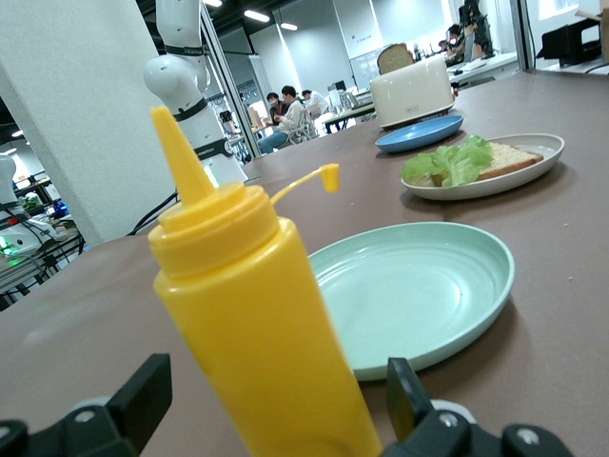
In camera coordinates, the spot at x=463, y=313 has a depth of 0.25 m.
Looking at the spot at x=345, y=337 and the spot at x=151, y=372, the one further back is the spot at x=345, y=337.
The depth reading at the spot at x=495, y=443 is 0.10 m.
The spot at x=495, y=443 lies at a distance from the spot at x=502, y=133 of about 0.68 m.
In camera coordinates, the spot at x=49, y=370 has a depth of 0.39 m.
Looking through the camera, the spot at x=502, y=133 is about 0.67 m away.
